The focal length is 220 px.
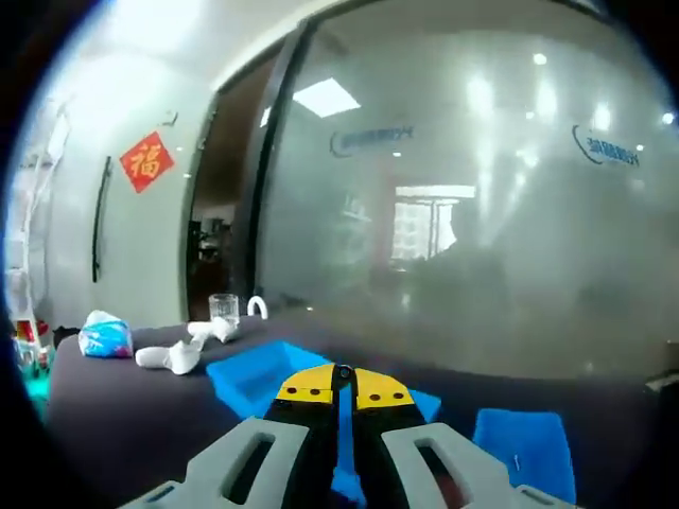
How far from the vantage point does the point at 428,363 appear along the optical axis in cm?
43.9

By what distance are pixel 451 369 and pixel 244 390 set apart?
409 millimetres

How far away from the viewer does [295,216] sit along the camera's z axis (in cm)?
64.5

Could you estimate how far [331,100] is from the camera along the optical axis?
577mm

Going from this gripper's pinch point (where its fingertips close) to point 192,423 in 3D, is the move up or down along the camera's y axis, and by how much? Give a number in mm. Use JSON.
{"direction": "down", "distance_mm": 150}

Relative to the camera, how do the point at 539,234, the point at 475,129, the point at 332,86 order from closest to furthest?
the point at 539,234, the point at 475,129, the point at 332,86

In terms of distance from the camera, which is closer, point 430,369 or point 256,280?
point 430,369

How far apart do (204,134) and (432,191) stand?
5.349ft

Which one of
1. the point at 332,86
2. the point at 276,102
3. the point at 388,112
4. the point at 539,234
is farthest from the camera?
the point at 276,102

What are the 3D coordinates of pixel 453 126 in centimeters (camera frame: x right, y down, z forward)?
(23.1, -30.5, 40.3)

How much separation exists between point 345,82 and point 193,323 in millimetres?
816

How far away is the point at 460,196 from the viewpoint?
1.339 feet

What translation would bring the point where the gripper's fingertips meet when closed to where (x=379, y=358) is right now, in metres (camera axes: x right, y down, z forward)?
(0.050, 0.157, 0.329)

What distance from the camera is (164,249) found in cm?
112.0

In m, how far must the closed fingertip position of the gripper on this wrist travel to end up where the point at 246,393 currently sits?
0.259

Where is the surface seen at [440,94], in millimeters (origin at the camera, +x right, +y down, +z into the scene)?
(221, -411, 407)

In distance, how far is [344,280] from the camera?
22.00 inches

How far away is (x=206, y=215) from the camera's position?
1131 millimetres

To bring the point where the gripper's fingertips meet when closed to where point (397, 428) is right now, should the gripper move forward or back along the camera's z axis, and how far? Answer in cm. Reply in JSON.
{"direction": "back", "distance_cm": 7.4}

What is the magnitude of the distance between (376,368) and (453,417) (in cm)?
19.4

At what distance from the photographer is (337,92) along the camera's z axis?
564 mm

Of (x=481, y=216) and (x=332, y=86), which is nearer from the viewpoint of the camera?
(x=481, y=216)

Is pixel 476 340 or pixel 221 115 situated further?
pixel 221 115

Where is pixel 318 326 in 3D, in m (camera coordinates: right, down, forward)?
(-0.090, 0.180, 0.608)

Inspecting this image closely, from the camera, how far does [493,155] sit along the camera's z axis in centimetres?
36.2

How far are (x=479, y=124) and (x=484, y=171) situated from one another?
119mm

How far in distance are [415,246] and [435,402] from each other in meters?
0.317
